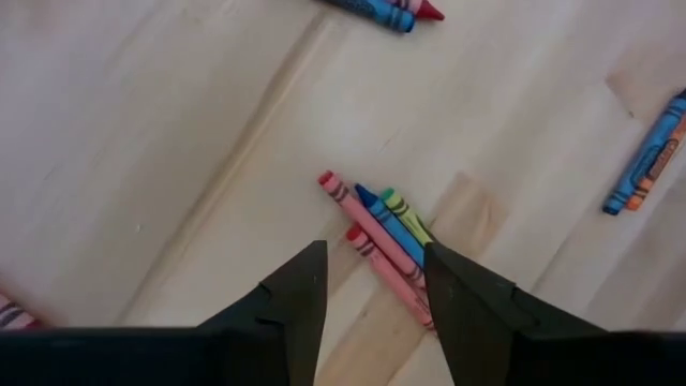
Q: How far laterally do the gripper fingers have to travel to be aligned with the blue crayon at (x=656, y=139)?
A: 176 millimeters right
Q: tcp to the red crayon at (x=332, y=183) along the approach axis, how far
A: 61 millimeters
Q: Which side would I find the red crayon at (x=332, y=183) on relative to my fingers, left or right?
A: left
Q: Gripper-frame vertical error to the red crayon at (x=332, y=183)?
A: 4 millimeters up
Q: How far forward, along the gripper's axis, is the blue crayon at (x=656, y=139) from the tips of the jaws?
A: 109 millimeters
